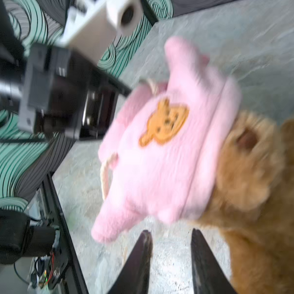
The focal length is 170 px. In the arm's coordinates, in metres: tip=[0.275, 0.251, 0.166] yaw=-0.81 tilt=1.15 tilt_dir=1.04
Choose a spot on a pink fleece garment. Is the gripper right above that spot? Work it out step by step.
Pink fleece garment: pixel (164, 157)
Where the gripper would land: (235, 252)
Offset right in the image ≈ 0.004 m
Offset up in the image ≈ 0.043 m
Image right, in the arm's axes = (cos(yaw), sin(yaw)) = (cos(-0.81), sin(-0.81)) = (0.689, -0.724)
Image up, in the arm's axes = (-sin(yaw), cos(yaw)) = (0.724, 0.689)
Move = offset right × image right + offset up × image up = 0.004 × (0.689, -0.724) + 0.043 × (0.724, 0.689) = (0.034, 0.027) m
Target = tip + move = (0.275, 0.251) + (0.034, 0.027) = (0.309, 0.278) m
Length of the move = √(0.034² + 0.027²) = 0.043 m
Lined up (within 0.02 m)? 0.043 ≥ 0.02, so no
